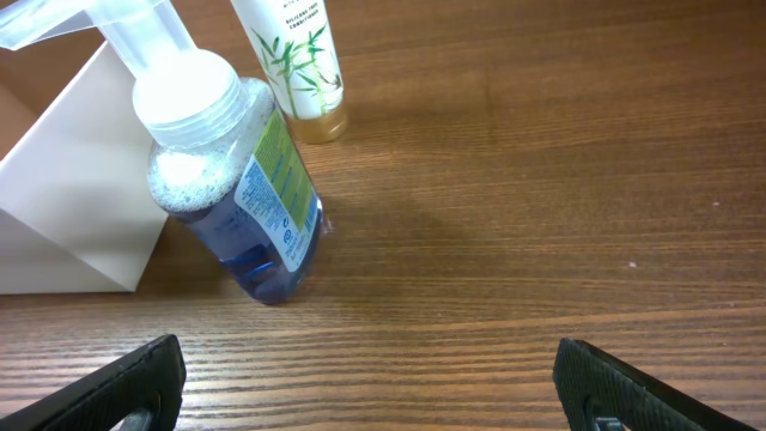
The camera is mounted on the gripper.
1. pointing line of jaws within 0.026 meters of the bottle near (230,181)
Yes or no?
No.
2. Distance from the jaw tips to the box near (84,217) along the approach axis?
Around 0.111 meters.
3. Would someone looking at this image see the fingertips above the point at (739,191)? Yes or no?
No.
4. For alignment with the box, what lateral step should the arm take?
Left by 0.157 meters.
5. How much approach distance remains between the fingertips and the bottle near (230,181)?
Around 0.081 meters.
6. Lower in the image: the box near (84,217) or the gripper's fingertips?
The gripper's fingertips.
